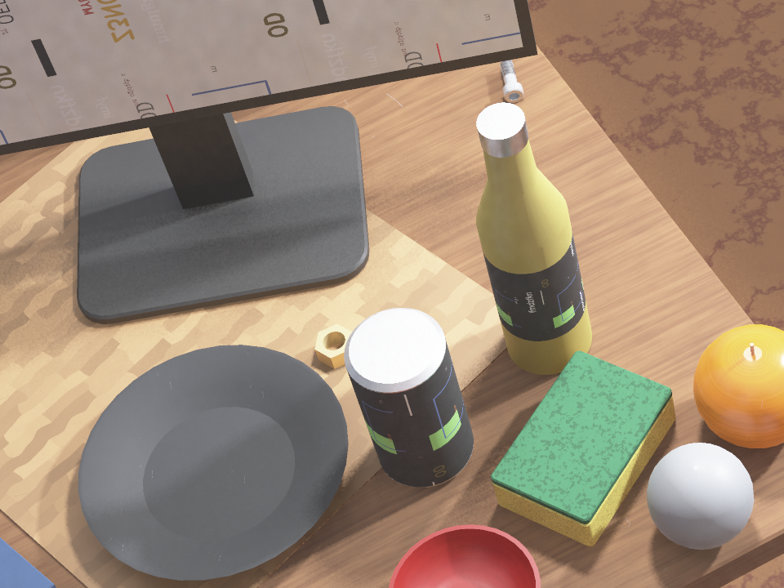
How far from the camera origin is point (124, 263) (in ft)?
5.284

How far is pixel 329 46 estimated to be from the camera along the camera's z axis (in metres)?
1.494

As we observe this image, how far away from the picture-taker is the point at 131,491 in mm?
1489

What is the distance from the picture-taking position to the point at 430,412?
1387mm

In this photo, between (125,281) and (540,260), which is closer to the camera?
(540,260)

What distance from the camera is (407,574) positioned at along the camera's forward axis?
1.396 m

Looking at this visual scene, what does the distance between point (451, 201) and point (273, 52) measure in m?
0.192

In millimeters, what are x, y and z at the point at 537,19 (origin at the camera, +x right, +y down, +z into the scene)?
(192, -362, 2856)

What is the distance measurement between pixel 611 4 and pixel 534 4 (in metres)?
0.103

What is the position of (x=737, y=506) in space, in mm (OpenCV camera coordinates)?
(214, 132, 1346)

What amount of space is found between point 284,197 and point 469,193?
0.454ft

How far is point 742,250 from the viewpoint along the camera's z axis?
2.566 m

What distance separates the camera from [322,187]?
5.312 feet

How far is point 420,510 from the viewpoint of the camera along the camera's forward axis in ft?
4.744

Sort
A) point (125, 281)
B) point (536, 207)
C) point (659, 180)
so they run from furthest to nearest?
point (659, 180) > point (125, 281) > point (536, 207)

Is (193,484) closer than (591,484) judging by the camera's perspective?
No

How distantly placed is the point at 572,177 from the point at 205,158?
27.0 centimetres

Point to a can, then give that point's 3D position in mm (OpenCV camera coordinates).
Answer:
[409,397], at (11, 65, 1367)

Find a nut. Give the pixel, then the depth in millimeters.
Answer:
[328, 340], 1536 millimeters
